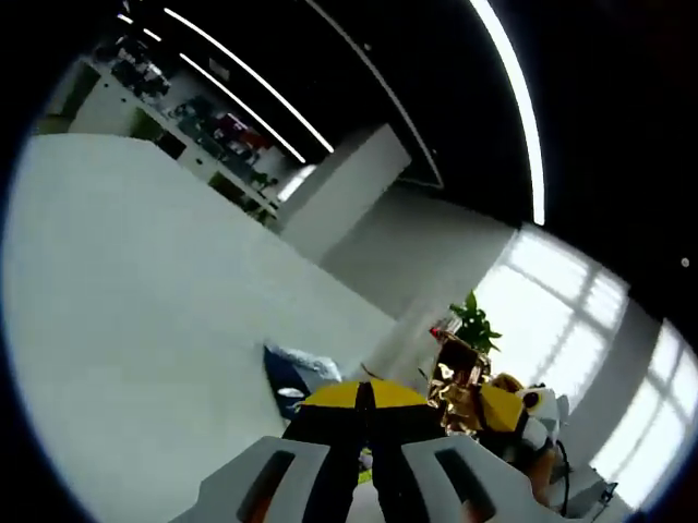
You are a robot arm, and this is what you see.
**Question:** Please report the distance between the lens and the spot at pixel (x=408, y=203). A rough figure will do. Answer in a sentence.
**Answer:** It's 3.4 m away.

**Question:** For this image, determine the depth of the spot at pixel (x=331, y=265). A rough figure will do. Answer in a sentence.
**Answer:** Its depth is about 3.6 m.

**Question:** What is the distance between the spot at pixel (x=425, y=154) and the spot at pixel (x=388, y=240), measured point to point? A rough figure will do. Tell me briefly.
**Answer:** Approximately 1.3 m.

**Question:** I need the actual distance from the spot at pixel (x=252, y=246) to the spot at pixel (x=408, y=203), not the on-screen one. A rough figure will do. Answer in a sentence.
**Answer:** I get 3.3 m.

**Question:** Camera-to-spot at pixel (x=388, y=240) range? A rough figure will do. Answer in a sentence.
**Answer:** The depth is 3.3 m.

